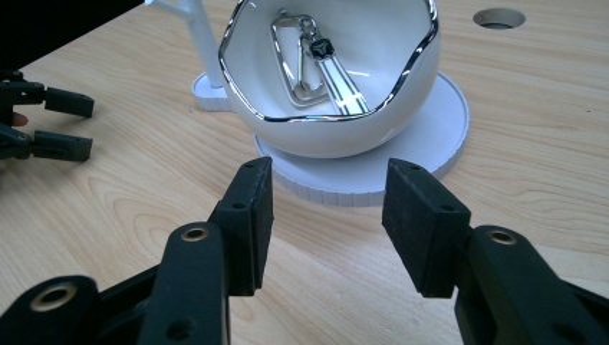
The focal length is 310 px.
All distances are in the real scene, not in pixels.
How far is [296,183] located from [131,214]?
13.1cm

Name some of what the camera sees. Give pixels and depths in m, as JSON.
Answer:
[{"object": "metal key clip", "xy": [293, 61], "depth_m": 0.238}, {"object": "glossy white bowl", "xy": [338, 125], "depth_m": 0.163}]

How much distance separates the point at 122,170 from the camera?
27.0 cm

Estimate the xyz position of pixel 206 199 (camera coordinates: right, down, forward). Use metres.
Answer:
(-0.073, 0.020, 0.234)

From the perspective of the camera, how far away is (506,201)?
194mm

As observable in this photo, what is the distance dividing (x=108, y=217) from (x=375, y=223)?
0.656 ft

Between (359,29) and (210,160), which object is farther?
(210,160)

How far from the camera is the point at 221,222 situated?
0.07m

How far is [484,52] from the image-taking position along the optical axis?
0.30 m

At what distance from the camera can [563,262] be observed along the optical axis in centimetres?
16.7

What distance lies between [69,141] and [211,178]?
0.13 meters

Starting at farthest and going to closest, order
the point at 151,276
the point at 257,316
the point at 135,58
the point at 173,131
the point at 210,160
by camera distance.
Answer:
the point at 135,58, the point at 173,131, the point at 210,160, the point at 257,316, the point at 151,276

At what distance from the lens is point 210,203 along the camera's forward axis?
23.1 cm

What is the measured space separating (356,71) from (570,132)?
0.527 ft

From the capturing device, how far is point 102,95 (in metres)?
0.36

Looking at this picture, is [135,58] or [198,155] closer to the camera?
[198,155]

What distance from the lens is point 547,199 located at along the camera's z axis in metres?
0.19

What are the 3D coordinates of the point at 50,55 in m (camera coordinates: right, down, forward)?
(-0.375, -0.173, 0.460)
